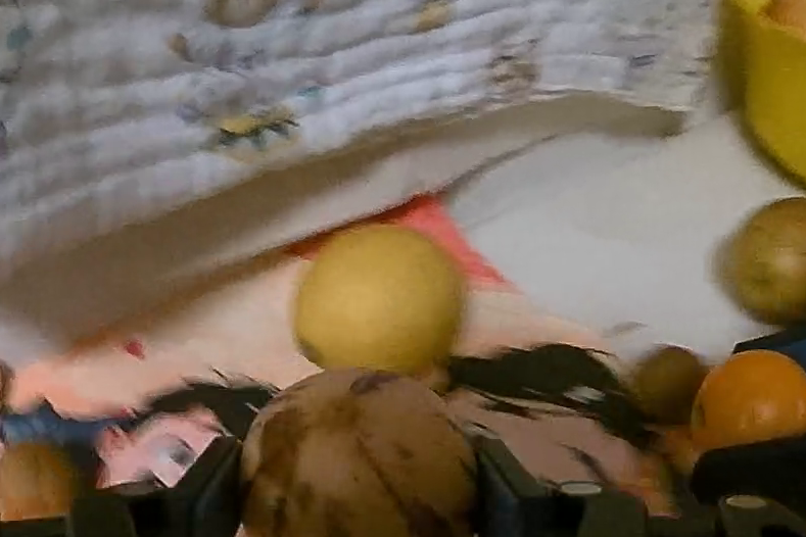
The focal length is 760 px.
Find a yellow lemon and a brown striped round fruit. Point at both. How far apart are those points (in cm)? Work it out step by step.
Yellow lemon: at (380, 299), depth ≈ 24.9 cm
Brown striped round fruit: at (358, 466), depth ≈ 13.1 cm
Offset in the image plane ≈ 2.6 cm
Depth offset = 24.9 - 13.1 = 11.8 cm
Total distance = sqrt(offset in the image plane^2 + depth offset^2) = sqrt(2.6^2 + 11.8^2) = 12.1 cm
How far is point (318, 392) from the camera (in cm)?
14.4
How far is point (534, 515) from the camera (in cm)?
11.4
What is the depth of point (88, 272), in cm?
23.5
